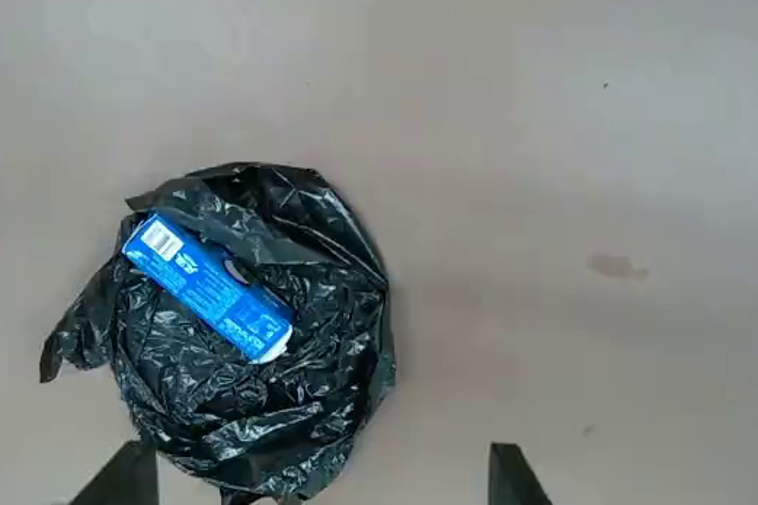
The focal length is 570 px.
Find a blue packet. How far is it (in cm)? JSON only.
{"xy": [194, 271], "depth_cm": 55.4}
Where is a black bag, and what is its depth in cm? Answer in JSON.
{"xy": [271, 428], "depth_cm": 63.6}
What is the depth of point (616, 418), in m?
0.67
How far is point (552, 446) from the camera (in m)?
0.68
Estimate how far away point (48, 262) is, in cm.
61.6
